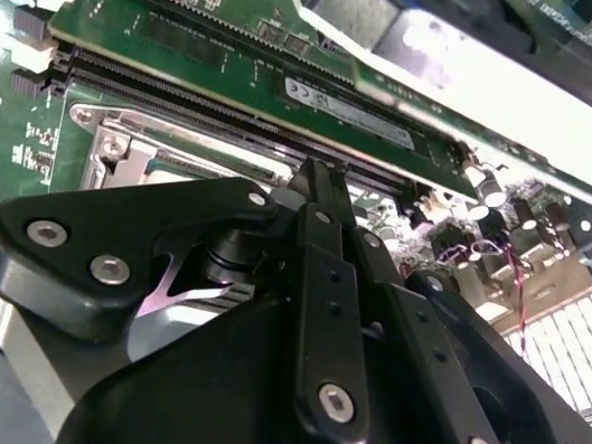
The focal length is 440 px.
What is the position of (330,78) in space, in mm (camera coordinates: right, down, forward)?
(11, -46, 143)

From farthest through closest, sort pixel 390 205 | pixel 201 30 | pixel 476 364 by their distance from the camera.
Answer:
pixel 390 205 > pixel 201 30 > pixel 476 364

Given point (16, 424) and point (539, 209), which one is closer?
point (539, 209)

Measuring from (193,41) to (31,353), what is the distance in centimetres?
8.8

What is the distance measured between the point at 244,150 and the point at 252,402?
0.381ft

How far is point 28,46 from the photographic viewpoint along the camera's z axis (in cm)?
11.3

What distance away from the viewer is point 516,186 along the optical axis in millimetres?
191

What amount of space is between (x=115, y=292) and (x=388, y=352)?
0.172 ft

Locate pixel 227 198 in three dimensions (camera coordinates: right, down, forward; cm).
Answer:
(-1.7, -0.6, 10.7)

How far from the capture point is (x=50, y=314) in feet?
0.224

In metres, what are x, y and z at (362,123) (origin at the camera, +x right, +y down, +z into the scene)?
(0.020, -0.031, 0.137)

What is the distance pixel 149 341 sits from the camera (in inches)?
9.52

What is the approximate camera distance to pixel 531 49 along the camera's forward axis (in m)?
0.076

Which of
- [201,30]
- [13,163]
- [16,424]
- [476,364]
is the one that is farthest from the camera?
[16,424]

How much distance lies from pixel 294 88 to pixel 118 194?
2.48 inches

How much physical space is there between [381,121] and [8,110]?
0.128 m

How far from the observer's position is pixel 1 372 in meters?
0.076

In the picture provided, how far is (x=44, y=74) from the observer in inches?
4.90

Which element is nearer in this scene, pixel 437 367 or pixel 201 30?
pixel 437 367

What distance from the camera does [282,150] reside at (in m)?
0.164

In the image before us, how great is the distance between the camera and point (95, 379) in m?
0.066

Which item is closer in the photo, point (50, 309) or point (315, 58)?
point (50, 309)

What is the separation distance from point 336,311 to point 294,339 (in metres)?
0.014
